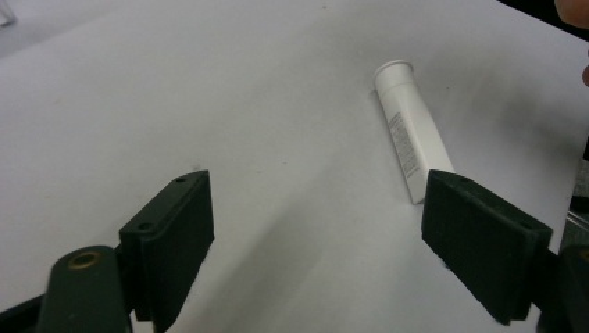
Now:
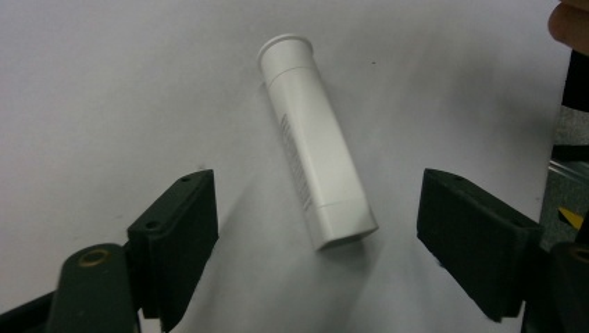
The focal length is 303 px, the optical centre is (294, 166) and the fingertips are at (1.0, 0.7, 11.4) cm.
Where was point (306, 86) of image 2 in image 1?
[411, 95]
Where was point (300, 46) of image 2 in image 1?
[407, 69]
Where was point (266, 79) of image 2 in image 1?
[378, 89]
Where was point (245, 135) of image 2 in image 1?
[361, 124]
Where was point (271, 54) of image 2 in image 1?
[386, 73]
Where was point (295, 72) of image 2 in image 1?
[404, 86]
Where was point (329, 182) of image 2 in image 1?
[432, 157]
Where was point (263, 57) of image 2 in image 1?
[378, 73]
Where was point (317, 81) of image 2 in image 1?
[418, 93]
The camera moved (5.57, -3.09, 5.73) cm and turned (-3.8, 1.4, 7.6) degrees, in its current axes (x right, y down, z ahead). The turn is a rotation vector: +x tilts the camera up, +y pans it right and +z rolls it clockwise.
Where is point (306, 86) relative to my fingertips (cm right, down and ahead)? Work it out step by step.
In image 1: (411, 95)
Lens distortion: small
Without the rotation = (411, 95) rotated by (3.8, -1.4, -7.6) degrees = (393, 60)
Parallax in x = 393 - 306 = 87 px
Pixels from centre = 393 - 294 = 99 px
Depth = (focal length * move right - pixels from centre * move ahead) / parallax = (303 * 5.57 - 99 * 5.73) / 87 = (1687.71 - 567.27) / 87 = 1120.44 / 87 = 12.9 cm
Right of the camera = (x - centre x) * depth / focal length = (306 - 294) * 12.9 / 303 = 0.5 cm
Down from the camera = (y - centre y) * depth / focal length = (86 - 166) * 12.9 / 303 = -3.4 cm
From the fingertips = (right, down, depth) - fingertips = (0.5, -3.4, 12.9) - (1.0, 0.7, 11.4) = (-0.5, -4.1, 1.5) cm
Would the fingertips close on that exact spot? no
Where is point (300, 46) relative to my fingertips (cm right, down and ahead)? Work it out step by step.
In image 1: (407, 69)
Lens distortion: small
Without the rotation = (407, 69) rotated by (3.8, -1.4, -7.6) degrees = (386, 33)
Parallax in x = 386 - 300 = 86 px
Pixels from centre = 386 - 294 = 92 px
Depth = (focal length * move right - pixels from centre * move ahead) / parallax = (303 * 5.57 - 92 * 5.73) / 86 = (1687.71 - 527.16) / 86 = 1160.55 / 86 = 13.5 cm
Right of the camera = (x - centre x) * depth / focal length = (300 - 294) * 13.5 / 303 = 0.3 cm
Down from the camera = (y - centre y) * depth / focal length = (46 - 166) * 13.5 / 303 = -5.3 cm
From the fingertips = (right, down, depth) - fingertips = (0.3, -5.3, 13.5) - (1.0, 0.7, 11.4) = (-0.7, -6.0, 2.1) cm
Would the fingertips close on that exact spot? no
